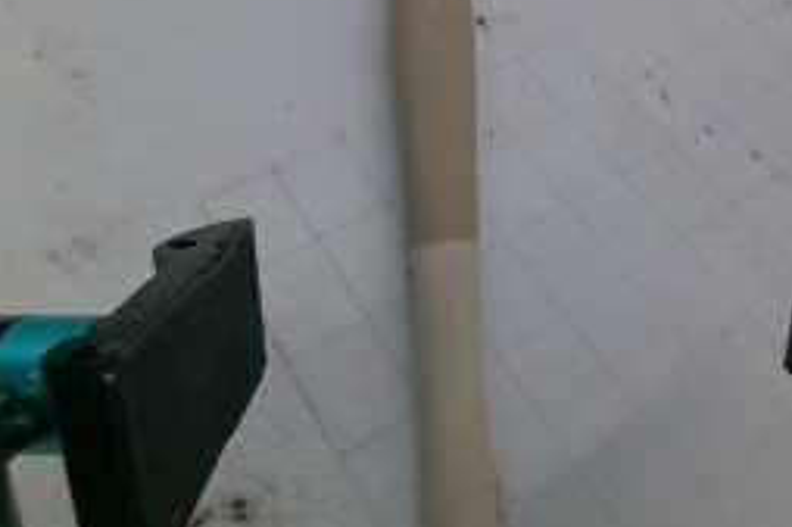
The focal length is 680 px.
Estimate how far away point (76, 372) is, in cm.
6.3
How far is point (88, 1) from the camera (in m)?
0.195
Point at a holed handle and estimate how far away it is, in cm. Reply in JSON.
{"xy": [444, 238], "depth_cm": 16.4}
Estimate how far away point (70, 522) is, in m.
0.120
